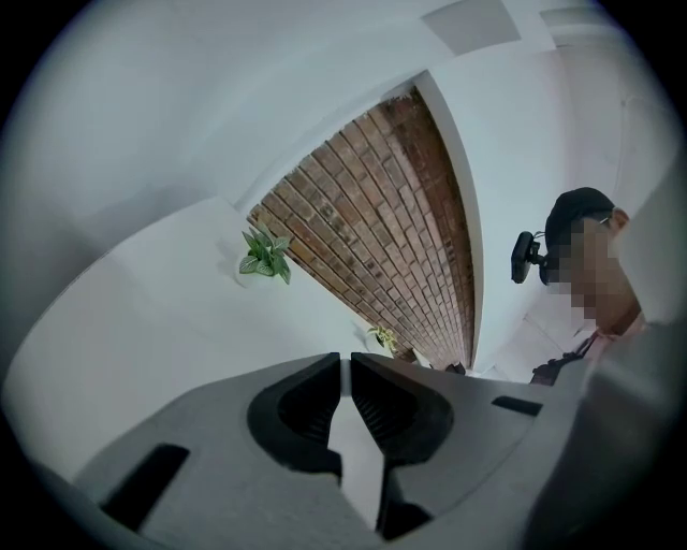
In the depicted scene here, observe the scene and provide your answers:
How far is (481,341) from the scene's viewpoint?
1.699 metres

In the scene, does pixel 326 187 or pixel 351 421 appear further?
pixel 326 187

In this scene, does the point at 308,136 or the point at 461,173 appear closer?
the point at 308,136

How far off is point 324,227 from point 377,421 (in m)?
0.585

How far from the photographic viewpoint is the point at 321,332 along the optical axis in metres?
0.323

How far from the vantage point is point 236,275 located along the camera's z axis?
20.5 cm

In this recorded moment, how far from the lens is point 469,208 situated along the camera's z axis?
58.0 cm

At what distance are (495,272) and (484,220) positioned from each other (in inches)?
19.04

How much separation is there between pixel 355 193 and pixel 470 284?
1.127 meters

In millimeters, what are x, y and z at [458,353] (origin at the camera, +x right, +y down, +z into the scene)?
(1855, 1281, 2140)

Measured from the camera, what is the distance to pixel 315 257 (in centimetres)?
64.9

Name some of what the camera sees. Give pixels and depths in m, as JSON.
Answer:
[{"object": "brick wall", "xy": [376, 236], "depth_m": 0.662}]

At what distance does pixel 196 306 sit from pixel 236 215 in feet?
0.824

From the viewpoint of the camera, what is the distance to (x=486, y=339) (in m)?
1.772

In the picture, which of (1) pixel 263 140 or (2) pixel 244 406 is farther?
(1) pixel 263 140

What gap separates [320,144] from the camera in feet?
1.397

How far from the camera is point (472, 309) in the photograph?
1.335 m

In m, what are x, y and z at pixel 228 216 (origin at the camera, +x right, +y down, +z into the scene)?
(-0.236, -0.119, 0.280)
